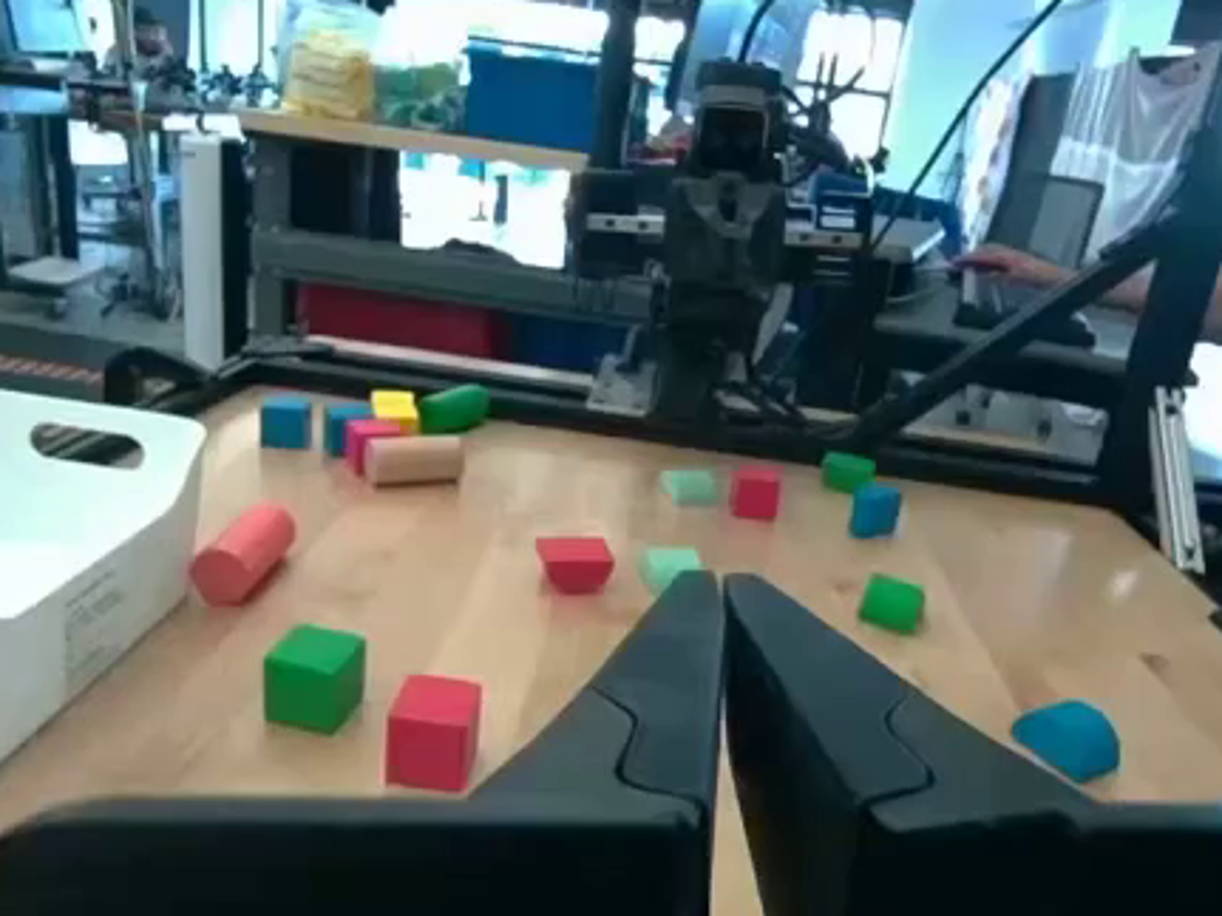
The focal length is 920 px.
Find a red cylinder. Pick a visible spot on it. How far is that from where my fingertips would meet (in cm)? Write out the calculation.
Where the fingertips would meet: at (718, 629), depth ≈ 11.0 cm
Red cylinder: at (242, 551), depth ≈ 44.0 cm
Forward = object depth − fingertip depth = 44.0 − 11.0 = 33.0 cm
Right of the fingertips ≈ -19.8 cm
Down from the fingertips ≈ 2.1 cm
Total distance = √(forward² + right² + down²) = √(33.0² + (-19.8)² + 2.1²) = 38.5 cm
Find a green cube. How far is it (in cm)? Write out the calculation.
Position in the image: (310, 676)
Opposite edges: (314, 625), (314, 733)
Apparent size = 733 − 625 = 108 px
Actual size ≈ 4.3 cm
Distance = focal length × actual size ÷ apparent size = 920 × 4.3 ÷ 108 = 36.6 cm
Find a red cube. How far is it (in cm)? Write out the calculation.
Position in the image: (435, 730)
Opposite edges: (386, 727), (476, 736)
Apparent size = √((476 − 386)² + (736 − 727)²) = 90 px
Actual size ≈ 3.4 cm
Distance = focal length × actual size ÷ apparent size = 920 × 3.4 ÷ 90 = 34.8 cm
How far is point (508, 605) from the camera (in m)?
0.482
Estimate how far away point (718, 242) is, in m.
0.549
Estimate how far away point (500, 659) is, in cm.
43.5
